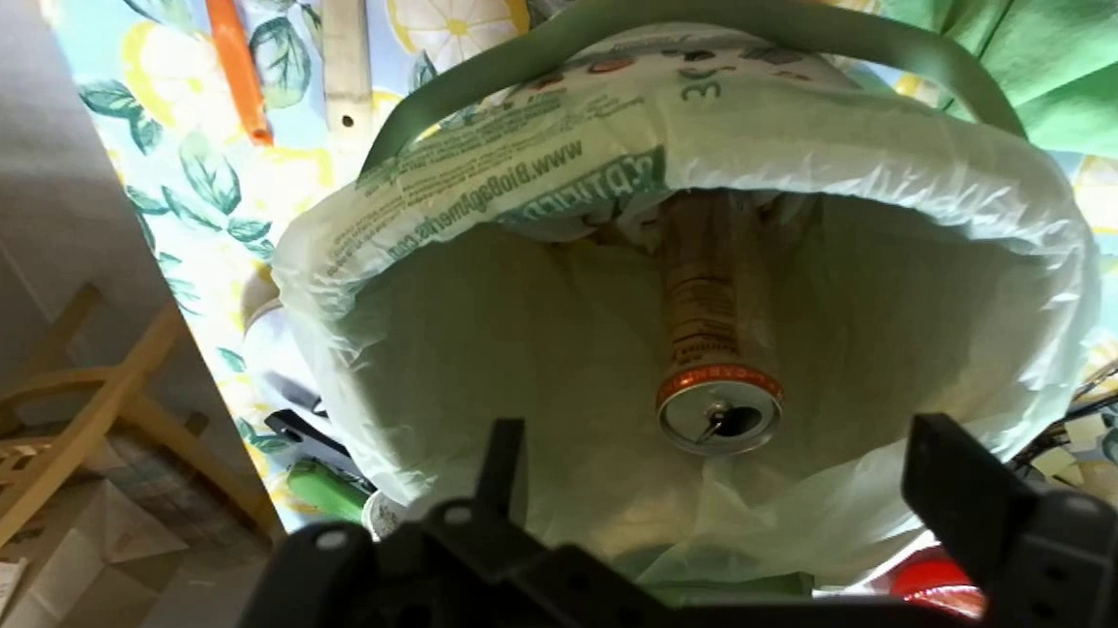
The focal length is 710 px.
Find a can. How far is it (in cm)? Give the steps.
Position in the image: (718, 395)
Opposite edges: (665, 323), (771, 323)
Apparent span = 771 − 665 = 106 px
Physical span ≈ 4.6 cm
Distance = focal length × physical span ÷ apparent span = 710 × 4.6 ÷ 106 = 30.8 cm
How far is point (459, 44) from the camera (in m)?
0.396
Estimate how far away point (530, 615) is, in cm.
9.0
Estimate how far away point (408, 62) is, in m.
0.405
